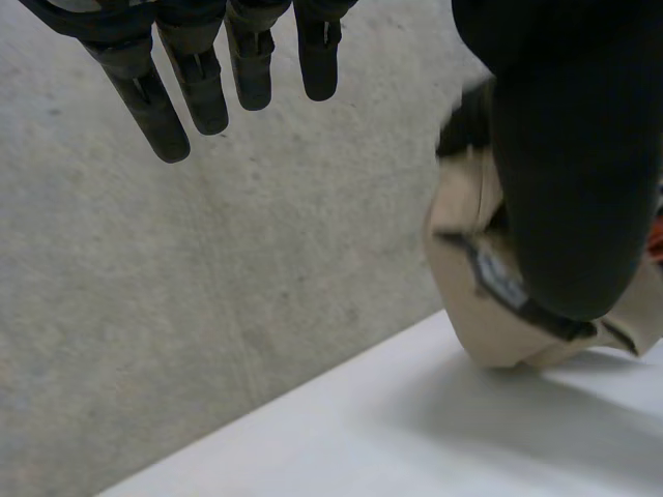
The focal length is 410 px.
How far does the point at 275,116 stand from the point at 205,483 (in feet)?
1.784

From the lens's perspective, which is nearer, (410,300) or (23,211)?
(23,211)

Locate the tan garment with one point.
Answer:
(491, 321)

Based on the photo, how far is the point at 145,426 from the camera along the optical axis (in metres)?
0.557

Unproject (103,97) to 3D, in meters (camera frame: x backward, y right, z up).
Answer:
(-0.550, -0.313, 0.211)

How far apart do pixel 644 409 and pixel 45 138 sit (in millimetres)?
735

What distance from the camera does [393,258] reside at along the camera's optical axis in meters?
0.798

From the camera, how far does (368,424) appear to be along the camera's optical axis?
0.495m

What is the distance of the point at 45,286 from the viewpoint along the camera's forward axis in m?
0.506

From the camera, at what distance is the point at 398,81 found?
0.830 metres

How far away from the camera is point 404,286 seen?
81.0 centimetres

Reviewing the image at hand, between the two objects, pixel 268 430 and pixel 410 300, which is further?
pixel 410 300

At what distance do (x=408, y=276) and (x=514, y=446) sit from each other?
0.457m

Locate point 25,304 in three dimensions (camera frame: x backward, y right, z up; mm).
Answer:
(-495, -377, -65)

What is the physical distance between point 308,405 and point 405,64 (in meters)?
0.689

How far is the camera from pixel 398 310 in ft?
2.618

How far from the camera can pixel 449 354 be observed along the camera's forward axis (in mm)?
624

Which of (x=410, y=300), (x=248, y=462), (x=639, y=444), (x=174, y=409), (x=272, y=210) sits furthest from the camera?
(x=410, y=300)
